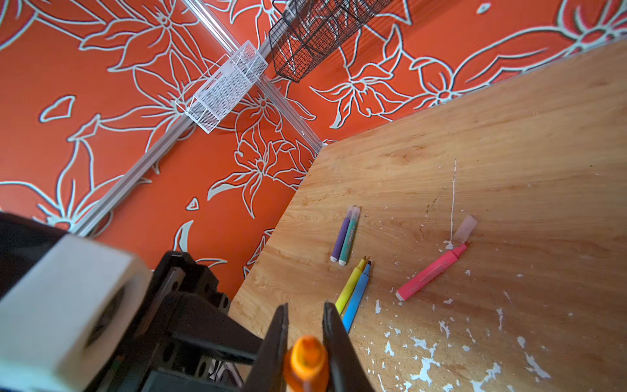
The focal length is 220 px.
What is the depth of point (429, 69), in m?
0.536
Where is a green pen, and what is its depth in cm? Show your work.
Location: (347, 245)
Opposite edges: (341, 265), (358, 207)
Apparent size = √((358 - 341)² + (265 - 207)²) = 60 px
Actual size ≈ 13.8 cm
Depth = focal length × actual size / apparent size = 220 × 13.8 / 60 = 50.6 cm
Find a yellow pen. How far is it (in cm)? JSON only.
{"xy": [353, 279], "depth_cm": 39.8}
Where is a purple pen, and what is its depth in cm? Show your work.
Location: (349, 213)
Opposite edges: (333, 261), (353, 206)
Apparent size = √((353 - 333)² + (261 - 206)²) = 59 px
Actual size ≈ 13.8 cm
Depth = focal length × actual size / apparent size = 220 × 13.8 / 59 = 51.5 cm
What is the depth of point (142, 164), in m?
0.607
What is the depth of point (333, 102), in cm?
76.7
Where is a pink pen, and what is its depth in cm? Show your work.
Location: (449, 257)
Opposite edges: (397, 297), (469, 243)
Apparent size = √((469 - 397)² + (297 - 243)²) = 90 px
Actual size ≈ 12.4 cm
Depth = focal length × actual size / apparent size = 220 × 12.4 / 90 = 30.3 cm
